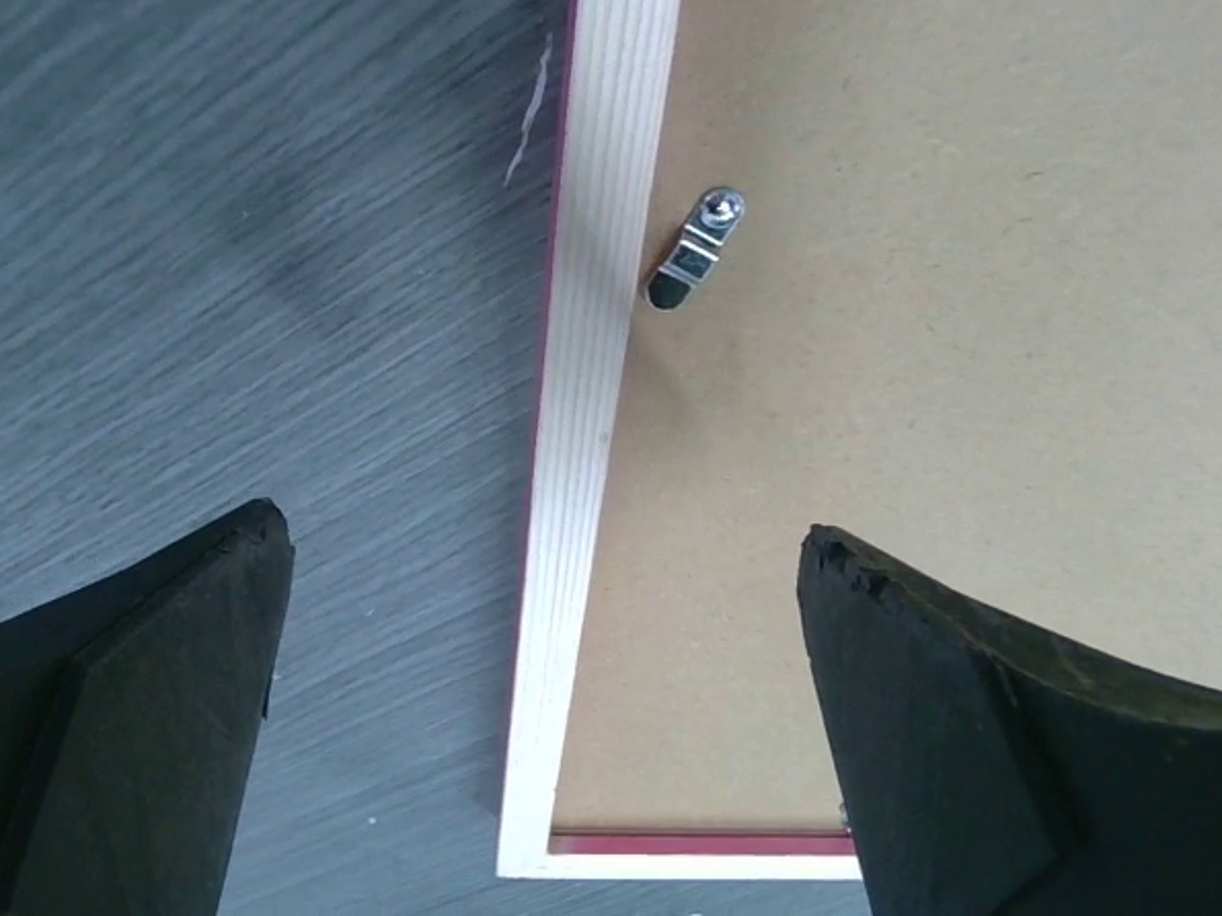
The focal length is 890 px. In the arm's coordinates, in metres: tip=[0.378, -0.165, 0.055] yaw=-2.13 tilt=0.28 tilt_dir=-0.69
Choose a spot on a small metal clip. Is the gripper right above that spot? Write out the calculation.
Small metal clip: at (719, 208)
Spot straight below the gripper: (541, 421)
Offset right in the picture ≈ 0.030 m
Offset up in the picture ≈ 0.044 m
Picture right, in the arm's axes = (cos(yaw), sin(yaw)) = (cos(-2.13), sin(-2.13)) = (-0.531, -0.848)
Picture up, in the arm's axes = (-sin(yaw), cos(yaw)) = (0.848, -0.531)
Move = offset right × picture right + offset up × picture up = 0.030 × (-0.531, -0.848) + 0.044 × (0.848, -0.531) = (0.021, -0.049) m
Target = tip + move = (0.378, -0.165) + (0.021, -0.049) = (0.399, -0.214) m
Distance to move = √(0.021² + (-0.049)²) = 0.053 m
Lined up (within 0.02 m)? 0.053 ≥ 0.02, so no
